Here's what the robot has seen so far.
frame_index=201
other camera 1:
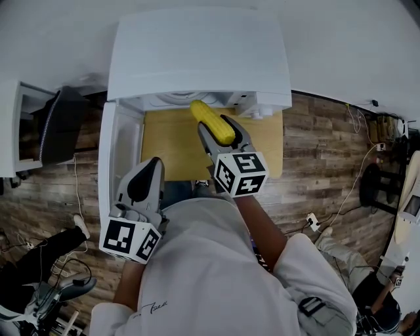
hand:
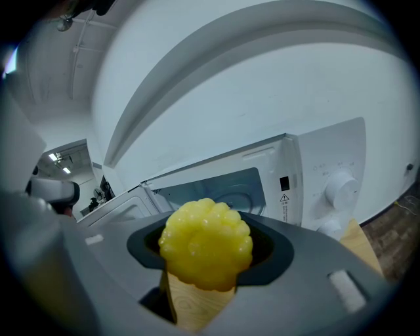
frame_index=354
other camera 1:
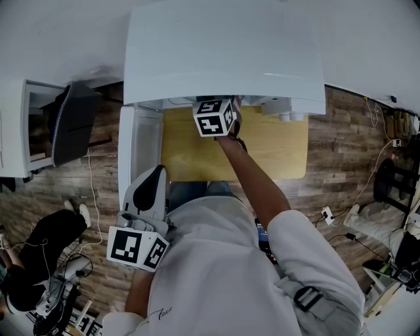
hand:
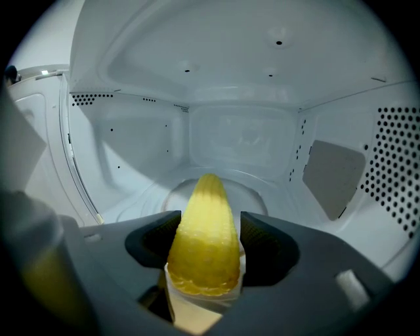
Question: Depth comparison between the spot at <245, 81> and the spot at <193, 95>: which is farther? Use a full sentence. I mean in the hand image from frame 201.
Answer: Between the spot at <193, 95> and the spot at <245, 81>, the one that lies farther from the camera is the spot at <193, 95>.

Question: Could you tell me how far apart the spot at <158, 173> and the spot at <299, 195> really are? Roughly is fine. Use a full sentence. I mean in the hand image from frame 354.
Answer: The Euclidean distance from the spot at <158, 173> to the spot at <299, 195> measures 29 cm.

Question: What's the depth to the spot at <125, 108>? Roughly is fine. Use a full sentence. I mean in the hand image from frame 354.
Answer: The distance from the camera to the spot at <125, 108> is 12 cm.

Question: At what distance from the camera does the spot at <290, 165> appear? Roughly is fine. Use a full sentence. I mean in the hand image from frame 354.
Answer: Relative to the camera, the spot at <290, 165> sits at a depth of 19 cm.

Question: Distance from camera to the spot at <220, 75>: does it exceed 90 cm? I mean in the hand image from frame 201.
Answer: No.

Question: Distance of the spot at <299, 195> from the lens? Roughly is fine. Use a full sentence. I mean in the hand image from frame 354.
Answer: The distance from the camera to the spot at <299, 195> is 13 cm.

